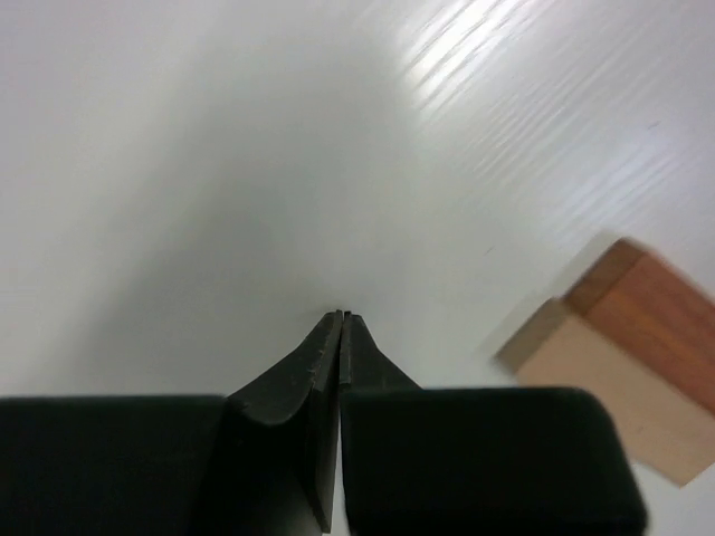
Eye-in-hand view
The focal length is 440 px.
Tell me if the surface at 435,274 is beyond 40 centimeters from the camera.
No.
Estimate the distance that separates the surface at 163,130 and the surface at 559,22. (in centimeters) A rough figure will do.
Approx. 12 centimeters.
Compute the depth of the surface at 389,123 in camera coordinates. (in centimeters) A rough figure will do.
Approx. 13 centimeters.
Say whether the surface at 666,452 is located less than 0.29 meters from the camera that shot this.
Yes.
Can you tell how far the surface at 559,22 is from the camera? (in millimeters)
Approx. 122 millimeters.
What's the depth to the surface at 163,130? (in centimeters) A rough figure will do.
Approx. 13 centimeters.
